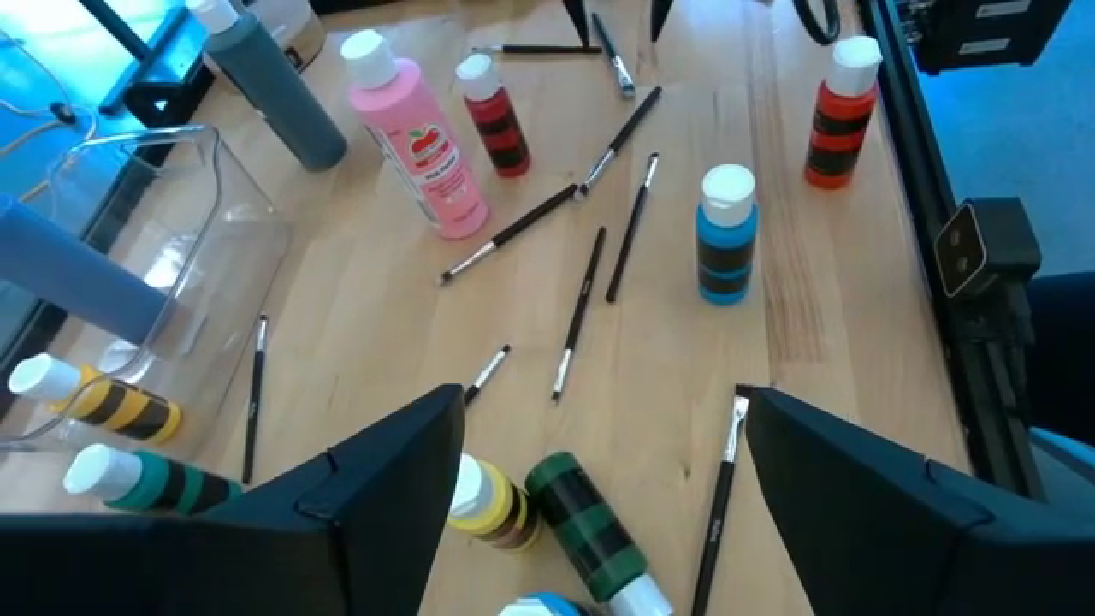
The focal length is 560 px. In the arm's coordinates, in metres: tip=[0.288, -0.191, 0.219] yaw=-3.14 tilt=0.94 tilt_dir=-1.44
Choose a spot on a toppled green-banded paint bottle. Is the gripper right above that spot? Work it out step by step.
Toppled green-banded paint bottle: at (591, 533)
Where the gripper would land: (647, 571)
Offset right in the picture ≈ -0.027 m
Offset up in the picture ≈ 0.018 m
Picture right, in the arm's axes = (cos(yaw), sin(yaw)) = (cos(-3.14), sin(-3.14)) = (-1.000, -0.002)
Picture up, in the arm's axes = (-sin(yaw), cos(yaw)) = (0.002, -1.000)
Move = offset right * picture right + offset up * picture up = -0.027 * (-1.000, -0.002) + 0.018 * (0.002, -1.000) = (0.027, -0.018) m
New position = tip + move = (0.288, -0.191) + (0.027, -0.018) = (0.315, -0.209) m
Distance to move = sqrt(0.027^2 + (-0.018)^2) = 0.032 m
Lined up (within 0.02 m)? 0.032 >= 0.02, so no
